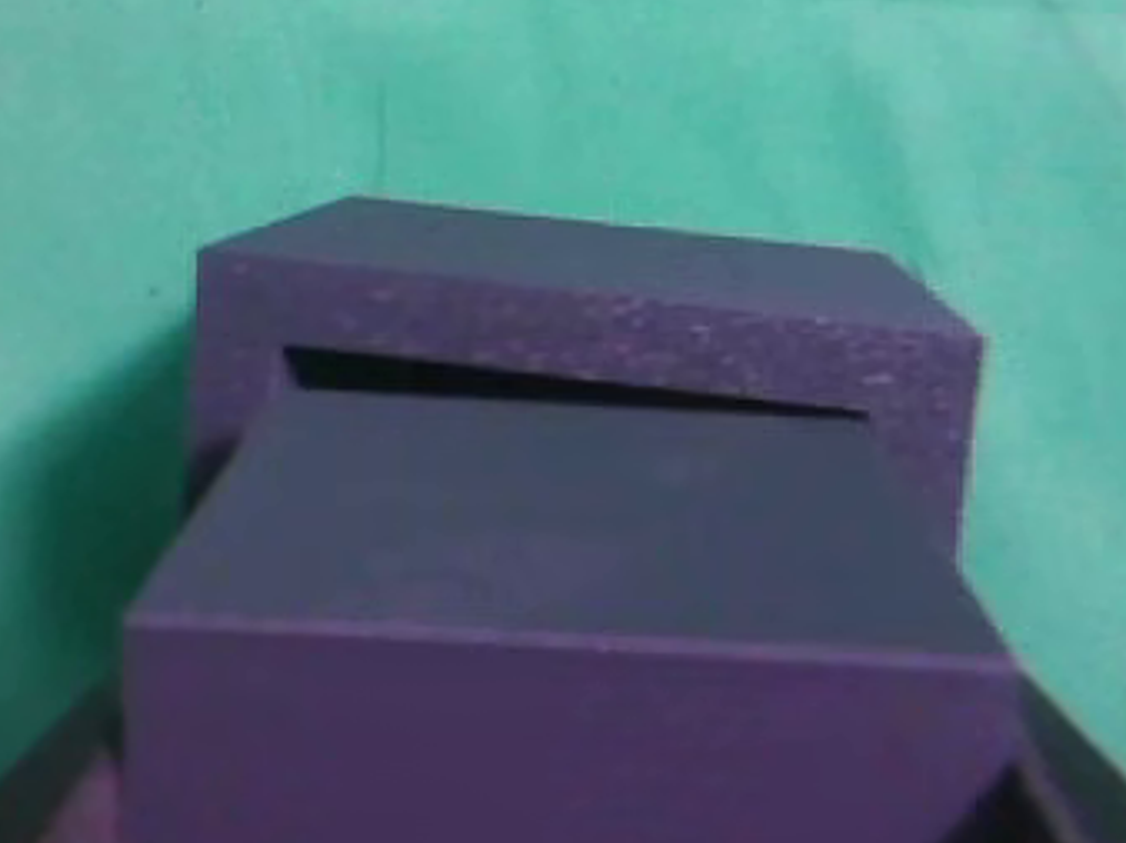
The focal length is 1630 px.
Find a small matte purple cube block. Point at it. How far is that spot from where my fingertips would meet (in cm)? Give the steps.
Where the fingertips would meet: pixel (541, 669), depth ≈ 12.1 cm
Small matte purple cube block: pixel (574, 734), depth ≈ 9.6 cm
Ahead = object depth - fingertip depth = 9.6 - 12.1 = -2.5 cm
Right of the fingertips ≈ 0.2 cm
Down from the fingertips ≈ -0.2 cm
Total distance = √(ahead² + right² + down²) = √((-2.5)² + 0.2² + (-0.2)²) = 2.5 cm
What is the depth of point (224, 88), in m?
0.248
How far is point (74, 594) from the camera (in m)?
0.260
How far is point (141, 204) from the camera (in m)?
0.252
